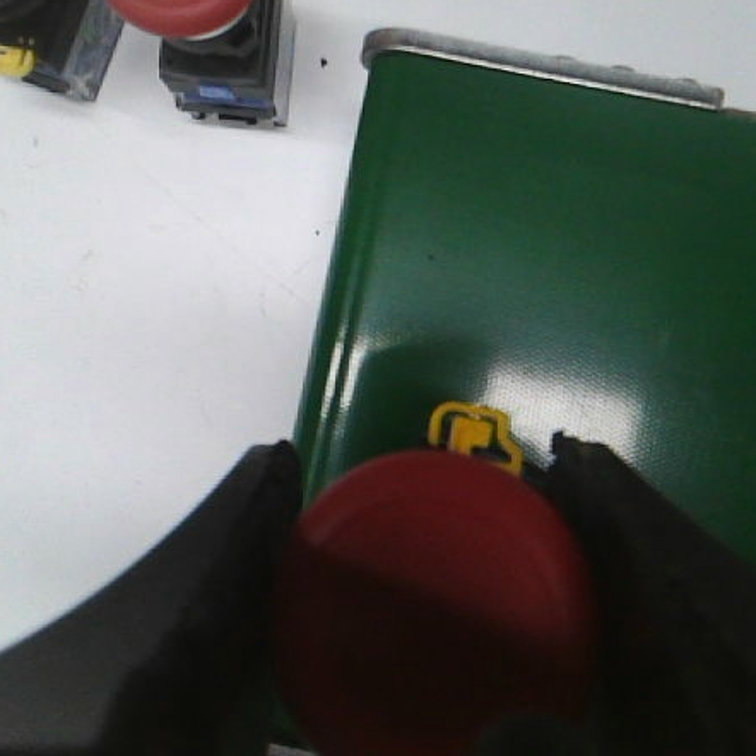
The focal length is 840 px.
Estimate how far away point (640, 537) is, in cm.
8.4
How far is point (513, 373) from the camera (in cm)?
18.6
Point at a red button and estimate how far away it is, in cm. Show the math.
Position in the image: (437, 611)
Opposite edges: (276, 603), (594, 603)
Size in the image = 594 - 276 = 318 px
Physical size ≈ 3.5 cm
Distance = focal length × physical size / size in the image = 840 × 3.5 / 318 = 9.2 cm
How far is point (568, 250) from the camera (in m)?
0.188
